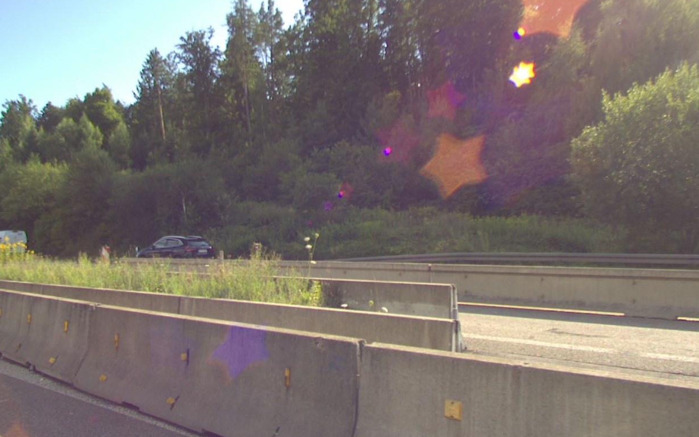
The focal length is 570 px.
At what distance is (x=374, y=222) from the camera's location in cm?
3322

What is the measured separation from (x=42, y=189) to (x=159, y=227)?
20.7 meters

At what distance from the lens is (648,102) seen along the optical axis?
77.0ft

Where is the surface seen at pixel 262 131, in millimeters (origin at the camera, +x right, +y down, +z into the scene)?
(-10341, -10007, 66957)

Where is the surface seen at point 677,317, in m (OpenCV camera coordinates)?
(5.21, 1.55, 9.80)

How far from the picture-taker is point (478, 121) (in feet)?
166

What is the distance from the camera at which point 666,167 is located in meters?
22.1

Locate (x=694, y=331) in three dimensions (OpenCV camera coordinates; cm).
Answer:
(468, 151, 838)

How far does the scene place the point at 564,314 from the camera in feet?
33.9

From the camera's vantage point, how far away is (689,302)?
9.83 meters

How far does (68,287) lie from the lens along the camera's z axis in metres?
8.19

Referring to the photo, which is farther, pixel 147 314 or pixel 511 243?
pixel 511 243

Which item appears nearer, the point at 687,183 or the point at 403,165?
the point at 687,183

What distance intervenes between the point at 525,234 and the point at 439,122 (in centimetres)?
2204

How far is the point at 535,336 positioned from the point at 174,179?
40.9 metres

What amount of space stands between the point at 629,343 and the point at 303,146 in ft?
180

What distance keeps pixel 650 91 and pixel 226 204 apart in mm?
28810

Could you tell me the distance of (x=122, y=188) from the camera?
160 feet

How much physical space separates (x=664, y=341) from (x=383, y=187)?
36.1m

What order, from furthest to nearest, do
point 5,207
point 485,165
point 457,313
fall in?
point 5,207 → point 485,165 → point 457,313

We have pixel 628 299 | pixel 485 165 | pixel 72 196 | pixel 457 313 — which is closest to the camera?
pixel 457 313

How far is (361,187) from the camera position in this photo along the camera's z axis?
42877 millimetres

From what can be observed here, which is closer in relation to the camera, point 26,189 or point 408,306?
point 408,306
